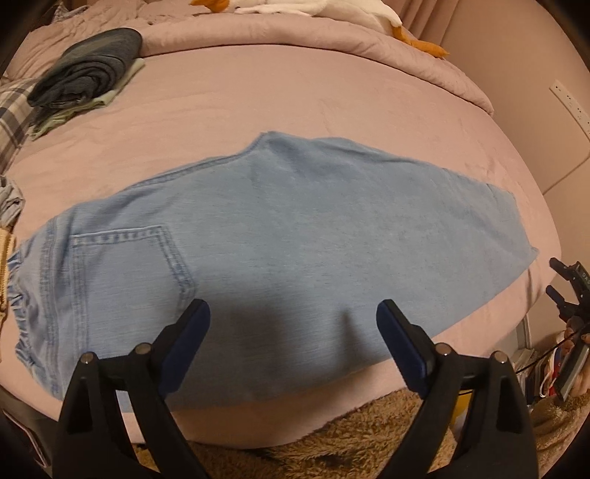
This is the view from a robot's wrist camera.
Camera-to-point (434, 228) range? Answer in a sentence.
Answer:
The camera's distance to point (434, 228) comes out to 20.9 centimetres.
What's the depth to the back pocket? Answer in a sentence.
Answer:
The distance from the camera to the back pocket is 13.2 centimetres.
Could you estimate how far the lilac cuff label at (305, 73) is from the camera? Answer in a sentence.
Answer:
I can't find the lilac cuff label in this picture.
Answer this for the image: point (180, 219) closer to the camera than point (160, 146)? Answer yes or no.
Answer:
yes
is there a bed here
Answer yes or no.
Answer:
yes
